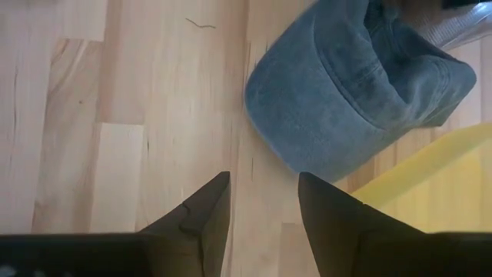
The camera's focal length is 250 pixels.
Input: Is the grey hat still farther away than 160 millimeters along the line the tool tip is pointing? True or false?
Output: false
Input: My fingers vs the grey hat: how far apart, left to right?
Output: 74 millimeters right
